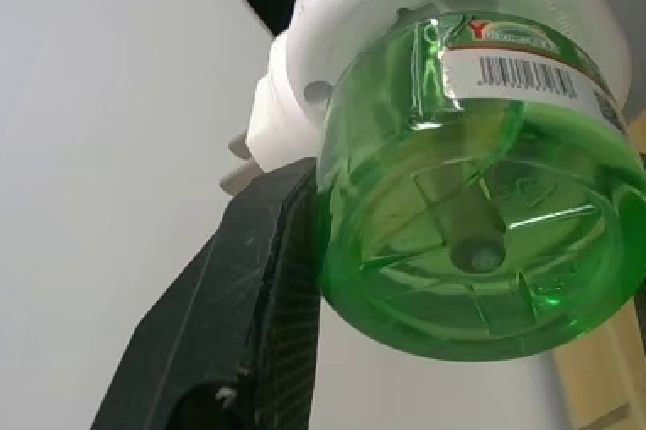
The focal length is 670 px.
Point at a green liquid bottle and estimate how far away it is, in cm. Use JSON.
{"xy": [487, 217], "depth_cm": 8.0}
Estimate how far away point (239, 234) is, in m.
0.075
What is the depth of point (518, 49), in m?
0.088
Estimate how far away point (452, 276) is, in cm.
8.5
